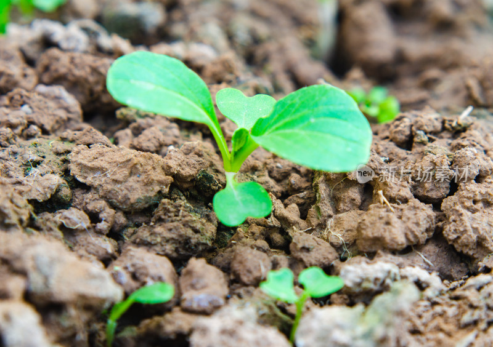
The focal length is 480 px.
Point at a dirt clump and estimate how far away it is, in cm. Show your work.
Pixel: (121, 175)
Opposite edges: (70, 159), (167, 189)
Apparent span = √((167 - 70)² + (189 - 159)²) = 102 px
Physical span ≈ 2.8 cm
Depth = focal length · physical span / apparent span = 480 · 2.8 / 102 = 13.2 cm
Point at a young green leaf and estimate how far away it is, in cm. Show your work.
Pixel: (165, 91)
Opposite edges: (114, 61), (229, 154)
Apparent span = √((229 - 114)² + (154 - 61)²) = 148 px
Physical span ≈ 3.7 cm
Depth = focal length · physical span / apparent span = 480 · 3.7 / 148 = 12.0 cm
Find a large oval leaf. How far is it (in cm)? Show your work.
Pixel: (317, 130)
Opposite edges: (257, 121), (371, 138)
Apparent span = √((371 - 257)² + (138 - 121)²) = 115 px
Physical span ≈ 2.8 cm
Depth = focal length · physical span / apparent span = 480 · 2.8 / 115 = 11.7 cm
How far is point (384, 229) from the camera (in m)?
0.125
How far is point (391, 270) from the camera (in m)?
0.119
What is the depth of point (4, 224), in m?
0.113
